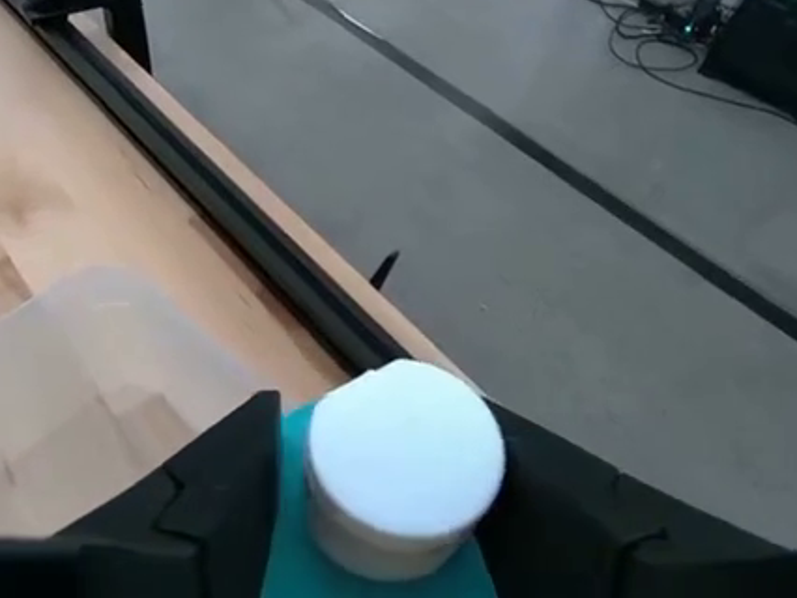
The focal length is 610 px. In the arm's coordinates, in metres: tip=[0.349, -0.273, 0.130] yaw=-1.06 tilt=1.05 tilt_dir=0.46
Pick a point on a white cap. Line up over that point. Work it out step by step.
White cap: pixel (405, 453)
Going straight down, the gripper lands at: (373, 418)
Error right in the image ≈ 0.000 m
Error up in the image ≈ -0.016 m
Image right, in the arm's axes = (cos(yaw), sin(yaw)) = (cos(-1.06), sin(-1.06)) = (0.489, -0.872)
Image up, in the arm's axes = (-sin(yaw), cos(yaw)) = (0.872, 0.489)
Move = error right * image right + error up * image up = 0.000 * (0.489, -0.872) + (-0.016) * (0.872, 0.489) = (-0.014, -0.008) m
Goal = tip + move = (0.349, -0.273) + (-0.014, -0.008) = (0.335, -0.281) m
Distance to move = sqrt((-0.014)^2 + (-0.008)^2) = 0.016 m
Lined up already (within 0.02 m)? 0.016 < 0.02, so yes
